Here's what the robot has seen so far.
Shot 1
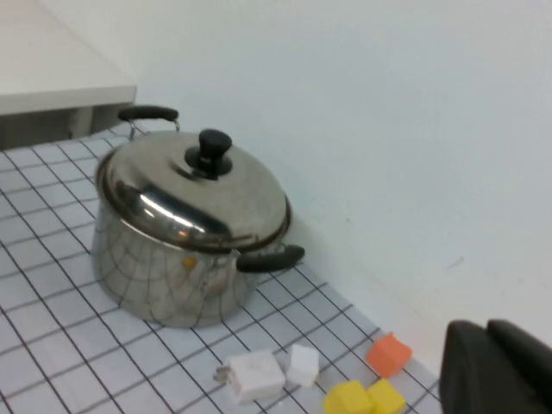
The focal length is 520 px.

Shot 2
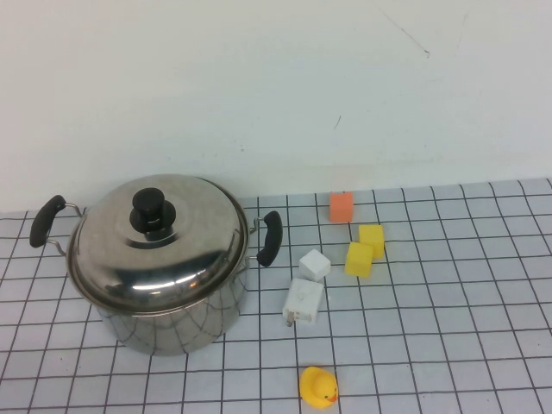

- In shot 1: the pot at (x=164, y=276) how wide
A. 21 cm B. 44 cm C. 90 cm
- A
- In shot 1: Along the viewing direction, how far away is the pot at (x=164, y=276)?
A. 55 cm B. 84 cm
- A
